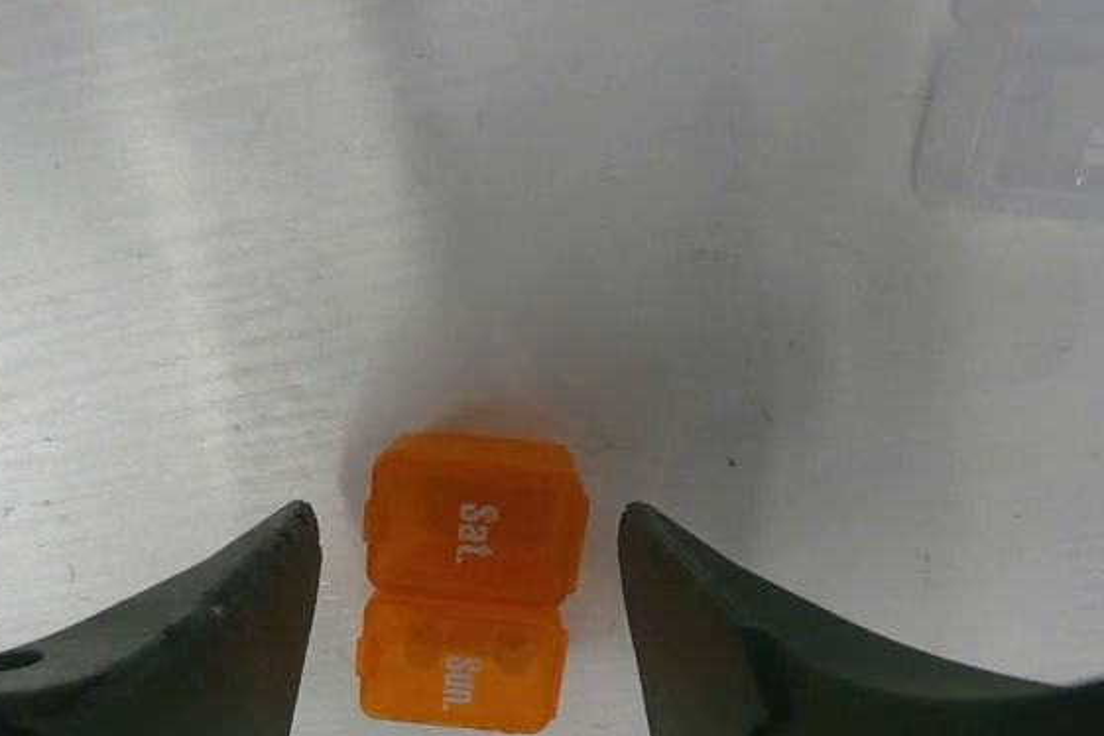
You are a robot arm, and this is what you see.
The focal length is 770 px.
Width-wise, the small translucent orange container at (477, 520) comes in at 38 mm.
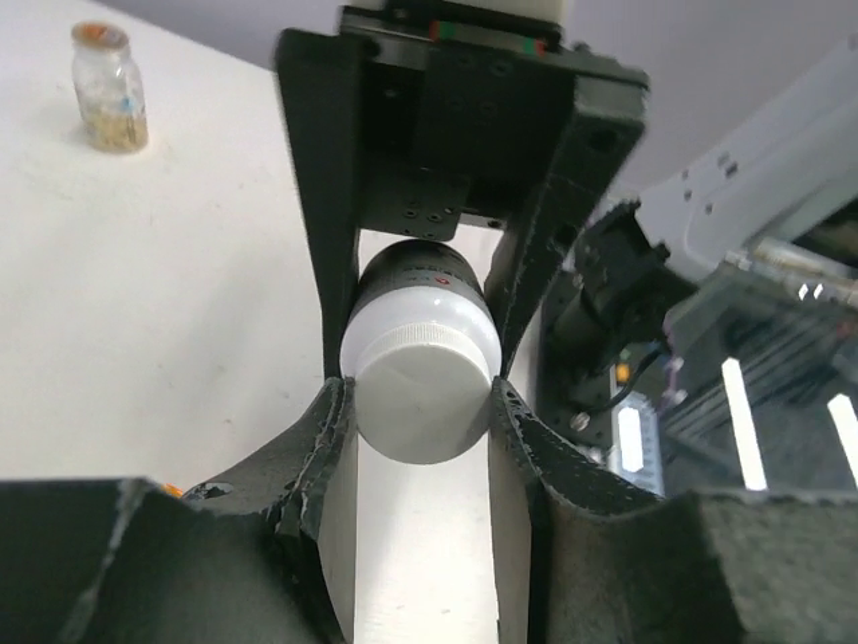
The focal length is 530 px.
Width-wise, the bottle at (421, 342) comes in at 47 mm.
